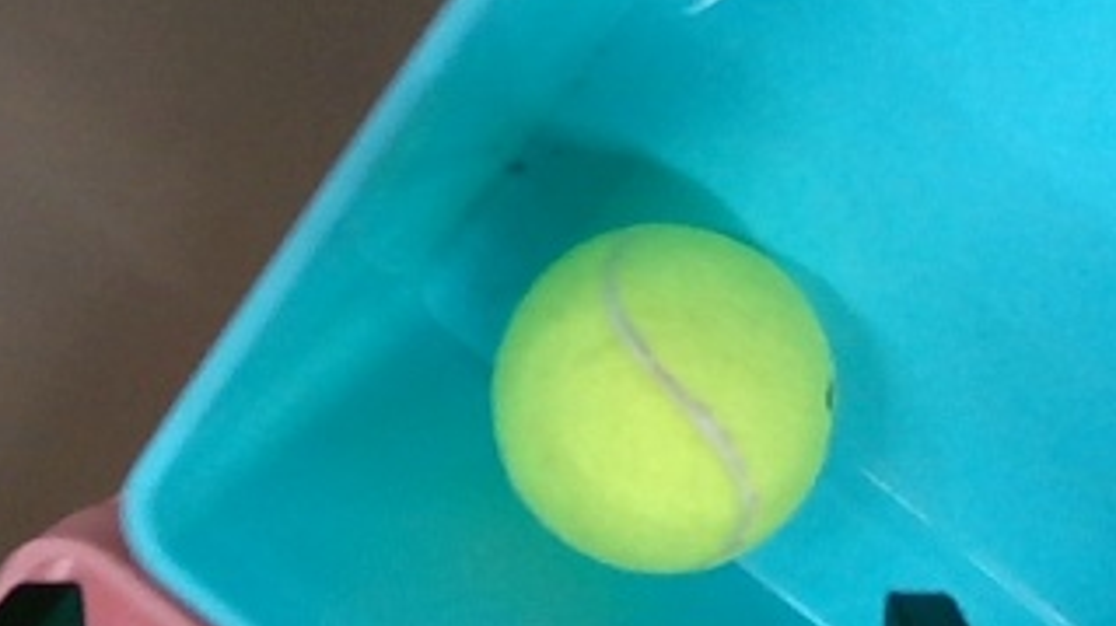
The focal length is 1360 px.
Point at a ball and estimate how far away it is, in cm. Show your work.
Location: (662, 400)
Edges: (662, 222), (662, 575)
Apparent size = 575 - 222 = 353 px
Physical size ~ 6.9 cm
Distance from the camera = focal length * physical size / apparent size = 1360 * 6.9 / 353 = 26.6 cm
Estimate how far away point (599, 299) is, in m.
0.257
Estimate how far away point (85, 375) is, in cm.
34.9
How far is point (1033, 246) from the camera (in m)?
0.281
